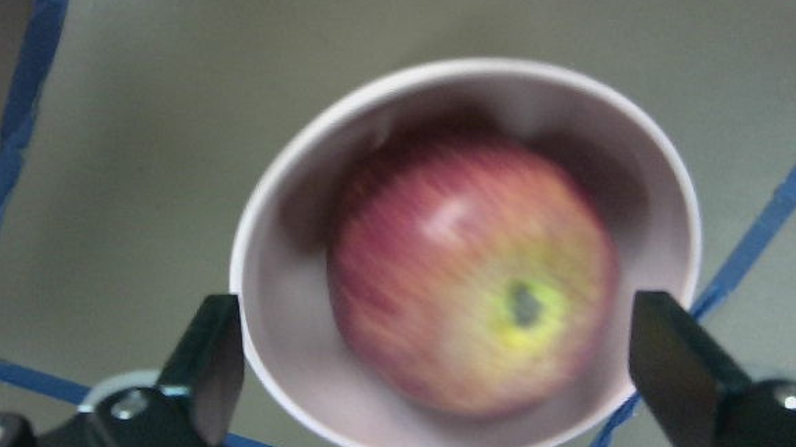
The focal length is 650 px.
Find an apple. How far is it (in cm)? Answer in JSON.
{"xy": [472, 262], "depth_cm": 15.2}
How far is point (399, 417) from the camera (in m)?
0.19
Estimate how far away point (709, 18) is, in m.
0.20
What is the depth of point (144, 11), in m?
0.19
